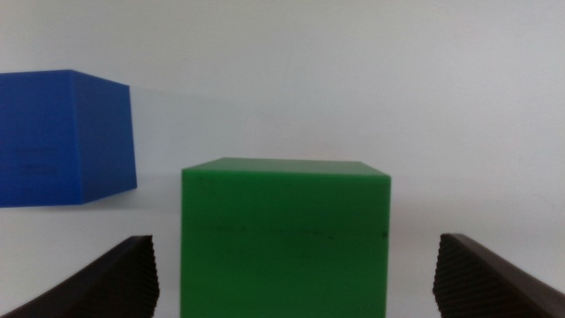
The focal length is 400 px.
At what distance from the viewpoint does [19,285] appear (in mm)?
193

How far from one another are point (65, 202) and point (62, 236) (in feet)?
0.18

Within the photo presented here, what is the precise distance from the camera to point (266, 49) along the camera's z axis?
0.19 metres

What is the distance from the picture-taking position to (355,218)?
0.355 ft

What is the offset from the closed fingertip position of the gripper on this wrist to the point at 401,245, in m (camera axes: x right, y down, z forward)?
(0.051, 0.007, 0.069)

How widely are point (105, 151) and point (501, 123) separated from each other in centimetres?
17.5

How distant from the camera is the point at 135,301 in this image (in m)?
0.11

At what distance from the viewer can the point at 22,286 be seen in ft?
0.63

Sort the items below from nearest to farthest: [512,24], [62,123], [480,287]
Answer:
[480,287], [62,123], [512,24]

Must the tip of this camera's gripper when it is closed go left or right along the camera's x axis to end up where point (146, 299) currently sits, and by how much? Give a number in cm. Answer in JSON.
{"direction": "left", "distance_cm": 4.4}

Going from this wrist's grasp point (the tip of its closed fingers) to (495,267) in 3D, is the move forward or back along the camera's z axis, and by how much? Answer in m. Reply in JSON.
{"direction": "back", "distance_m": 0.026}

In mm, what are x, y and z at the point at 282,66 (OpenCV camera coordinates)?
(2, -44, 186)

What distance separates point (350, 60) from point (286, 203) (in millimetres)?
103

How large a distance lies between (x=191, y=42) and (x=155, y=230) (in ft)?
0.30

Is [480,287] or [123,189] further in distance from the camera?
[123,189]

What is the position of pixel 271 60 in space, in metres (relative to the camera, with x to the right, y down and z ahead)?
(-0.002, -0.047, 0.186)

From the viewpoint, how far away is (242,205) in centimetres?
10.7

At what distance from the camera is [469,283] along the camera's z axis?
100 millimetres

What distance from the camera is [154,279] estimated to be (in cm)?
12.0

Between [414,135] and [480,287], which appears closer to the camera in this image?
[480,287]

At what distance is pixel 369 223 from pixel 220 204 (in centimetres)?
4.1

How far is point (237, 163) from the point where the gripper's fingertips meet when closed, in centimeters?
4.3

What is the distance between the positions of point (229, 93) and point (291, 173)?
9.2 cm

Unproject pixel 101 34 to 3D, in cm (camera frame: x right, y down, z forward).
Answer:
(-8.2, -5.9, 18.7)

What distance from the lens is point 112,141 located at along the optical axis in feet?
0.55

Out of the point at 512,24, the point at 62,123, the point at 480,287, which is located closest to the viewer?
the point at 480,287

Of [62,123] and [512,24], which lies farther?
[512,24]
